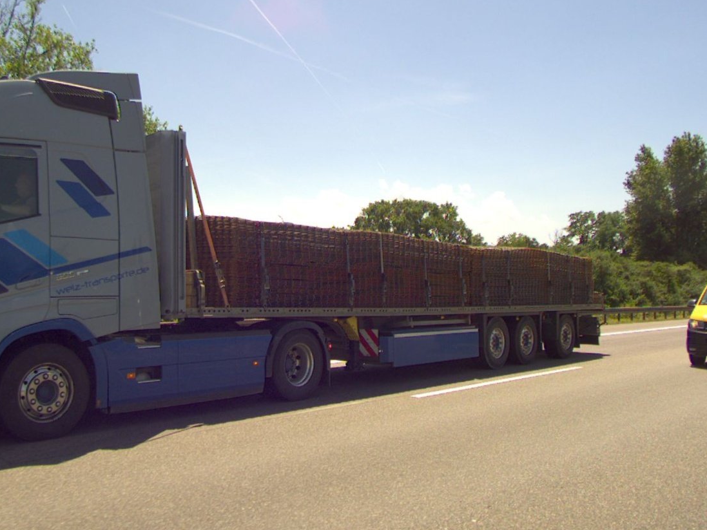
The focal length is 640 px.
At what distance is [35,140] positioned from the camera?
615 cm

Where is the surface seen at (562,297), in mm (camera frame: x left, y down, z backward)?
(-4761, 754, -15895)

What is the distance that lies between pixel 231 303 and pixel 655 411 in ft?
18.2

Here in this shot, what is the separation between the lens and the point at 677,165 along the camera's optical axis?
277 ft

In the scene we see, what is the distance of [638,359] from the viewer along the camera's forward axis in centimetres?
1531

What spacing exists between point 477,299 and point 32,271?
8.90 m

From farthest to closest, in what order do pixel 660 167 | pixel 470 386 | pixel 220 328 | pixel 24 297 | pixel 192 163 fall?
pixel 660 167, pixel 470 386, pixel 220 328, pixel 192 163, pixel 24 297

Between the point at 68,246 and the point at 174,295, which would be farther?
the point at 174,295

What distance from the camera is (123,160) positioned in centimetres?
695

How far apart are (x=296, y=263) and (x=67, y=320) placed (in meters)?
3.96

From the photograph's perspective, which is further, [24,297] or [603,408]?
[603,408]

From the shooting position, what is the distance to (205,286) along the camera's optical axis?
767 centimetres

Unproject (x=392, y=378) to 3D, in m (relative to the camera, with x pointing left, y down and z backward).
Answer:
(-0.62, 1.88, -11.10)

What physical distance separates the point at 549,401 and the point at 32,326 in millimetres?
6782

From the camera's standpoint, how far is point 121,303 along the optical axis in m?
6.76

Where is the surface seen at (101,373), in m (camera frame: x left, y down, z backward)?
(2.71, 1.12, -6.53)

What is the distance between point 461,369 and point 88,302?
8003mm

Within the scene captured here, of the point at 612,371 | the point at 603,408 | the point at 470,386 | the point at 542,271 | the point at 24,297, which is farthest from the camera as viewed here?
the point at 542,271

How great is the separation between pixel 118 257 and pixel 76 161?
1.08m

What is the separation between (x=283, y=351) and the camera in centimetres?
865

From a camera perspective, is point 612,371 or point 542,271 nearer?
point 612,371

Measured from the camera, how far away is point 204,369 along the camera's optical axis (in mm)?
7604

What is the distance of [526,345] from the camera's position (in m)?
14.3
